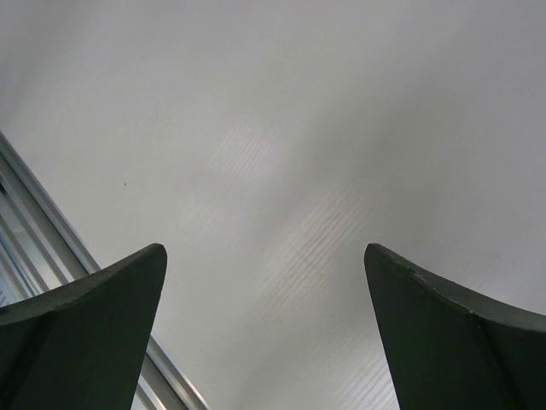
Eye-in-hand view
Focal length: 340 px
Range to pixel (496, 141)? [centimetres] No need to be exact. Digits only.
25
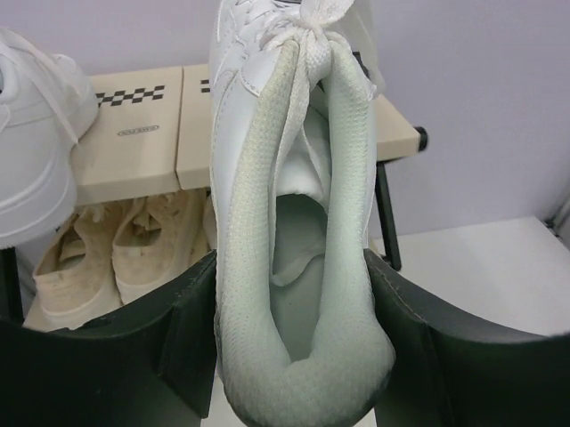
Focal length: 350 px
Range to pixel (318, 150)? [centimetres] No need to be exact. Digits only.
14
